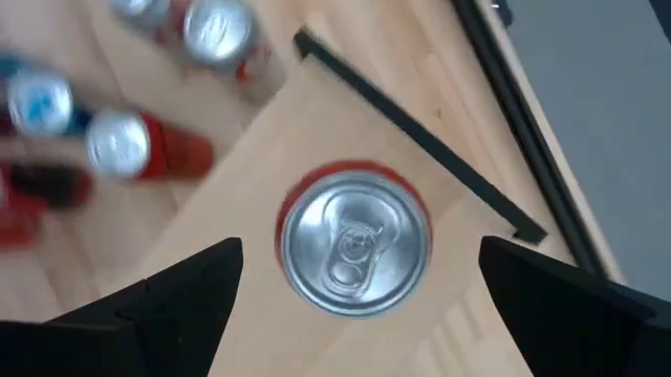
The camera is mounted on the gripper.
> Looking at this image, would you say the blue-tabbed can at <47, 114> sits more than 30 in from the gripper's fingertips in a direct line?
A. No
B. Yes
A
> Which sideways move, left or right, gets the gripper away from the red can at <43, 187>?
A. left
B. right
B
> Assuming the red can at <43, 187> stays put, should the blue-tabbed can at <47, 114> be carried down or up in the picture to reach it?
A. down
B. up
A
